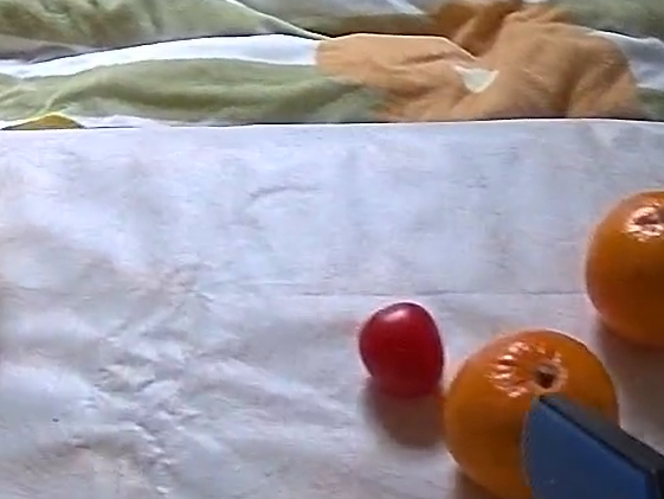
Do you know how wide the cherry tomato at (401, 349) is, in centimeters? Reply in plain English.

The cherry tomato at (401, 349) has a width of 2.9 centimetres.

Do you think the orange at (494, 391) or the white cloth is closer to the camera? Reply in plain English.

Of the orange at (494, 391) and the white cloth, the one in front from the camera's view is the orange.

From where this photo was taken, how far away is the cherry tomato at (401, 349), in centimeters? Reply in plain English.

The camera sees the cherry tomato at (401, 349) at a depth of 30.8 centimetres.

